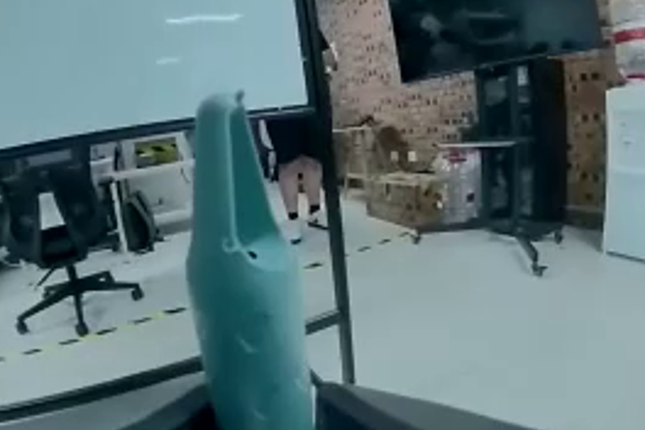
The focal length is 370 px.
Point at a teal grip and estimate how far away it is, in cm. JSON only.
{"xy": [240, 269], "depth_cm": 7.4}
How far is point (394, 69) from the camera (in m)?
3.095
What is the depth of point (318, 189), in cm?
263.8
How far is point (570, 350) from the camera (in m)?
0.953
